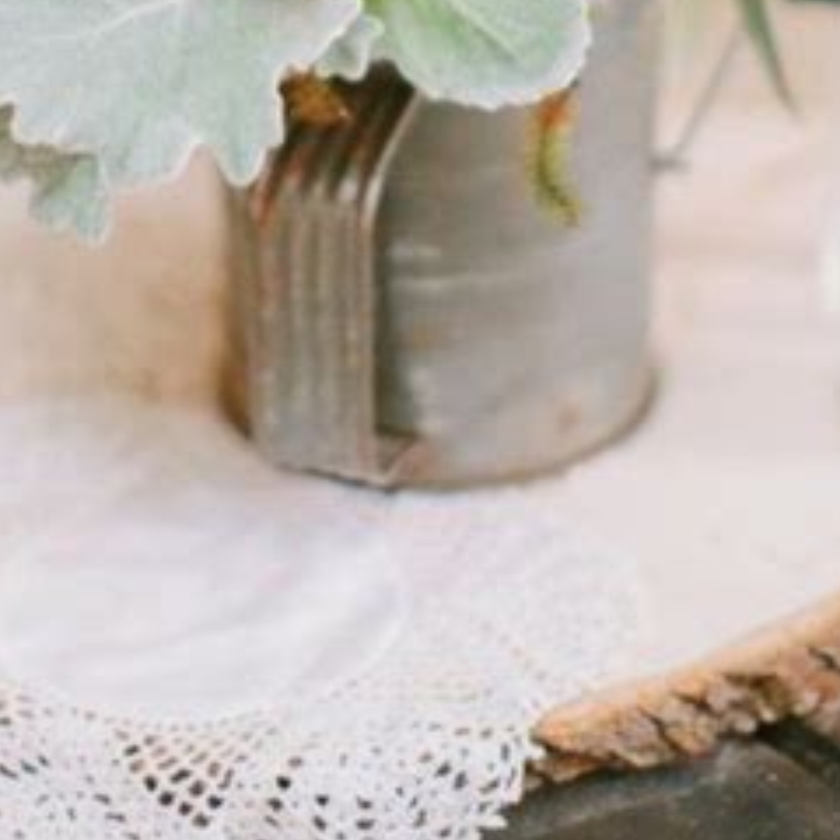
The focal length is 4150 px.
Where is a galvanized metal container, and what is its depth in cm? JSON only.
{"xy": [453, 278], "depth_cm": 96.1}
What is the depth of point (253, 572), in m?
0.968
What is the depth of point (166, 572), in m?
0.970
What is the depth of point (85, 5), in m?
0.893
